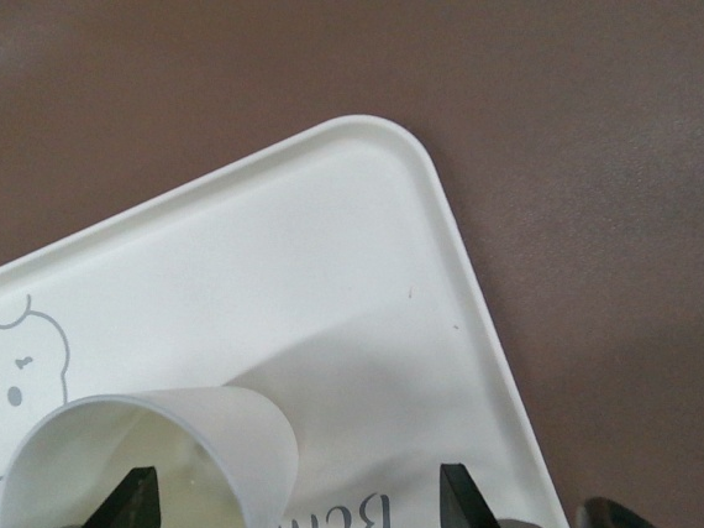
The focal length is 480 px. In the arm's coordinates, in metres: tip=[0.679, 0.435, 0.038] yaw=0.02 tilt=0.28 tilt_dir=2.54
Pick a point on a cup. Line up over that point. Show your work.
Cup: at (219, 444)
Spot straight below the gripper: (298, 472)
Gap right in the image ≈ -0.012 m
Gap up in the image ≈ 0.018 m
Image right, in the arm's axes = (cos(yaw), sin(yaw)) = (cos(0.02), sin(0.02)) = (1.000, 0.020)
Image up, in the arm's axes = (-sin(yaw), cos(yaw)) = (-0.020, 1.000)
Move = gap right * image right + gap up * image up = -0.012 * (1.000, 0.020) + 0.018 * (-0.020, 1.000) = (-0.012, 0.018) m
Goal = tip + move = (0.679, 0.435) + (-0.012, 0.018) = (0.667, 0.453) m
Length of the move = sqrt((-0.012)^2 + 0.018^2) = 0.022 m
Lined up to begin with (within 0.02 m)? 0.022 >= 0.02, so no
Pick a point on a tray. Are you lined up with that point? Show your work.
Tray: at (304, 277)
Spot straight below the gripper: (298, 472)
Gap right in the image ≈ -0.008 m
Gap up in the image ≈ 0.070 m
Image right, in the arm's axes = (cos(yaw), sin(yaw)) = (cos(0.02), sin(0.02)) = (1.000, 0.020)
Image up, in the arm's axes = (-sin(yaw), cos(yaw)) = (-0.020, 1.000)
Move = gap right * image right + gap up * image up = -0.008 * (1.000, 0.020) + 0.070 * (-0.020, 1.000) = (-0.009, 0.070) m
Goal = tip + move = (0.679, 0.435) + (-0.009, 0.070) = (0.670, 0.505) m
Length of the move = sqrt((-0.009)^2 + 0.070^2) = 0.071 m
Lined up (within 0.02 m)? 0.071 >= 0.02, so no
